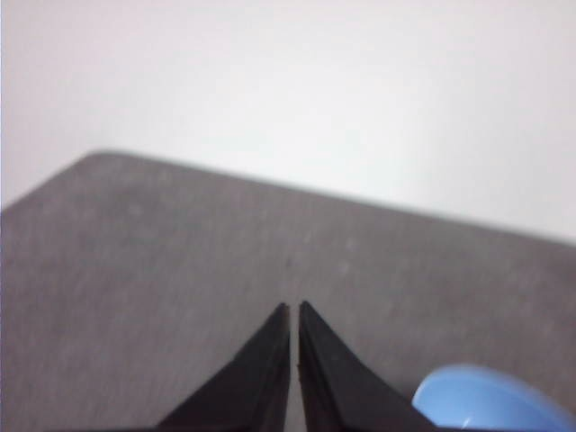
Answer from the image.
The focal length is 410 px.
Estimate depth: the blue bowl located at (456, 396).
Answer:
318 mm.
For a straight-on approach to the blue bowl located at (456, 396), what lateral and vertical repositioning does the gripper need first?
Answer:
124 mm to the right, 171 mm down.
